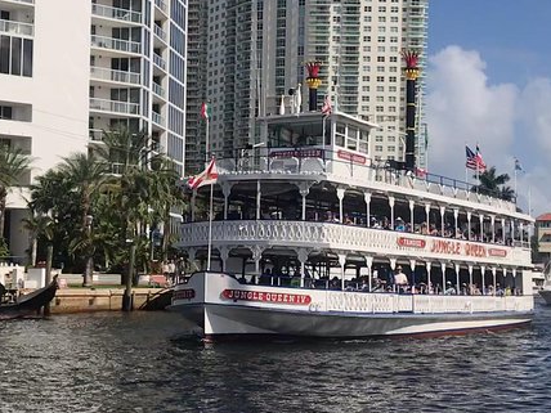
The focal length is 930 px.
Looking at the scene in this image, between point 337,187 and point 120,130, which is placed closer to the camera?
point 337,187

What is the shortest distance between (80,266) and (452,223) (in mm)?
29250

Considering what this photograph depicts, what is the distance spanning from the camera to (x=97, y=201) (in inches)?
2375

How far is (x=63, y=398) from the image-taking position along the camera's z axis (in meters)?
20.1

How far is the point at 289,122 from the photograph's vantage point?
35.3m

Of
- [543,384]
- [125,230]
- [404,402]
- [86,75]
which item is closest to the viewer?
[404,402]

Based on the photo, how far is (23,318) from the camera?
4408 cm

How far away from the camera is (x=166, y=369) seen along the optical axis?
25.2m

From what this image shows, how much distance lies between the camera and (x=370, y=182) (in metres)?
32.8

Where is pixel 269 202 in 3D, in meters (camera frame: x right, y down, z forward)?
(-0.22, -0.15, 35.81)

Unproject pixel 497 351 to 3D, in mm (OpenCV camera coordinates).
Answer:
(7951, 5208, 33063)

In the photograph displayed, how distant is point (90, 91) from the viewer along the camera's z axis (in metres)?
76.1

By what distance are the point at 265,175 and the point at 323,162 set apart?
79.7 inches

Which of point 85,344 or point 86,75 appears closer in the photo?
point 85,344

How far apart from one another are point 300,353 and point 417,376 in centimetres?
513

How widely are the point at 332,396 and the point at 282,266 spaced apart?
14.8 m

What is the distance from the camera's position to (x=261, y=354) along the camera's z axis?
28.3 m

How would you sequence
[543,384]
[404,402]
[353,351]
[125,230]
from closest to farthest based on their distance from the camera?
[404,402]
[543,384]
[353,351]
[125,230]

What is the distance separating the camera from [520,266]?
46.3 m

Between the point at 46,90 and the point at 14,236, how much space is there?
10.8 m

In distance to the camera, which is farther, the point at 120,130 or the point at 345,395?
the point at 120,130

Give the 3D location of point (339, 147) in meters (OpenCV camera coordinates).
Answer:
(2.34, -2.17, 34.10)

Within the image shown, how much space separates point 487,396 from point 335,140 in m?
14.9
